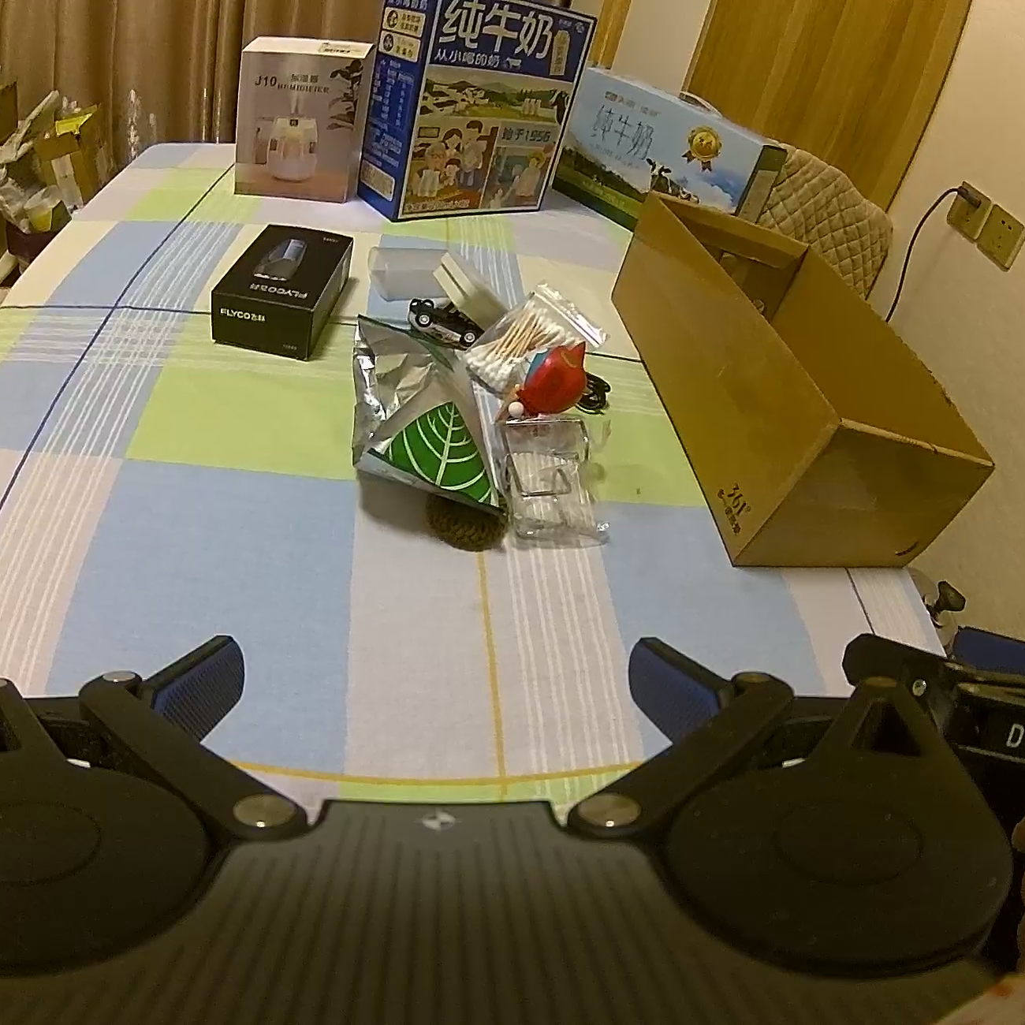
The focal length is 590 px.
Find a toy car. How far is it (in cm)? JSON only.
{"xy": [434, 318], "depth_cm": 44.3}
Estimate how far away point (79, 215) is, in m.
0.513
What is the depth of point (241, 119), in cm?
51.3
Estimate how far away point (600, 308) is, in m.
0.544
